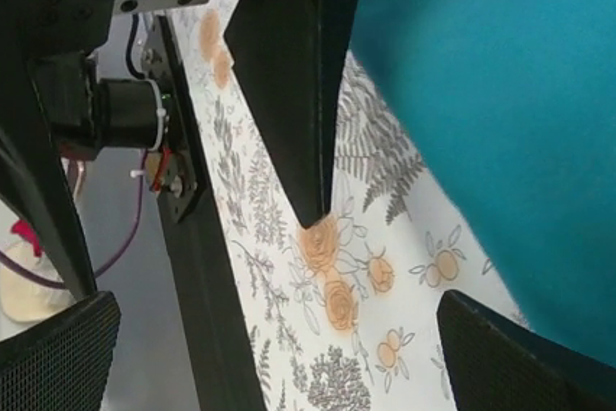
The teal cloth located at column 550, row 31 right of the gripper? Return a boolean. true
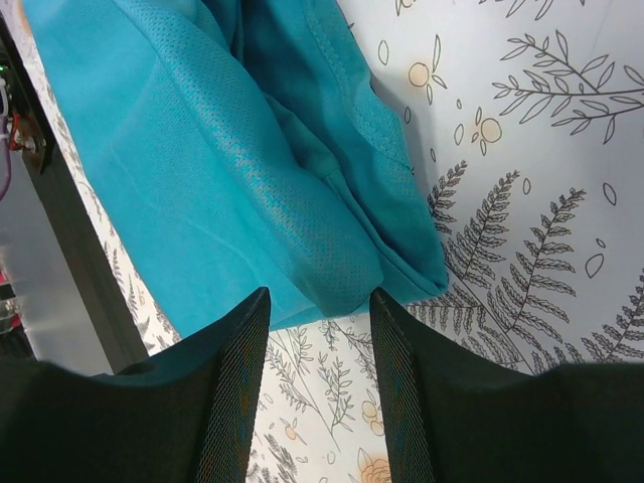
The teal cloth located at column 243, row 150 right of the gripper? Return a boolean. false
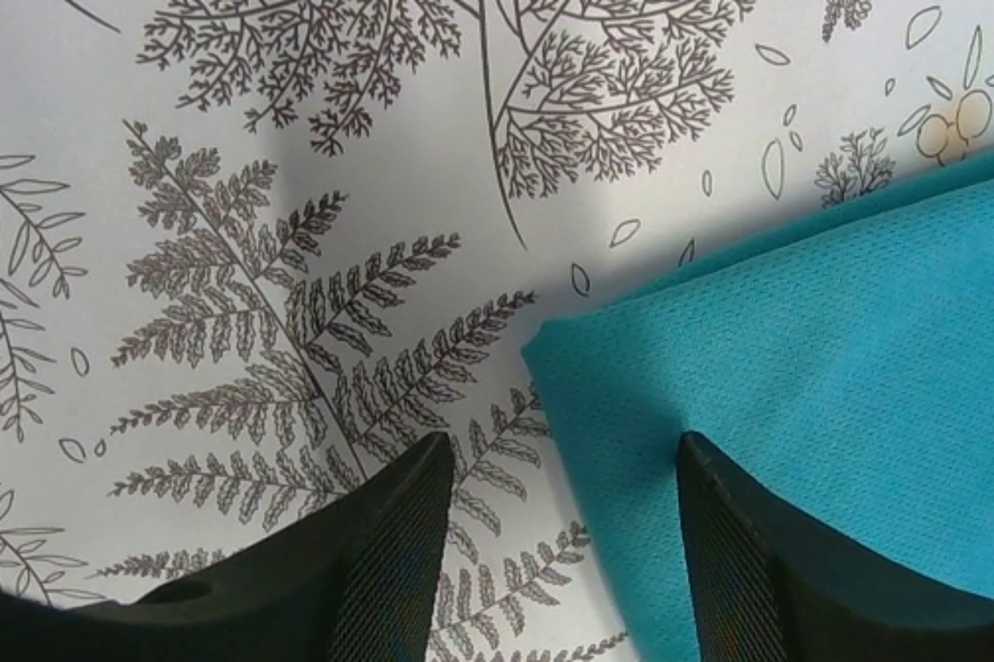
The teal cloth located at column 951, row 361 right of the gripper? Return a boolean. true
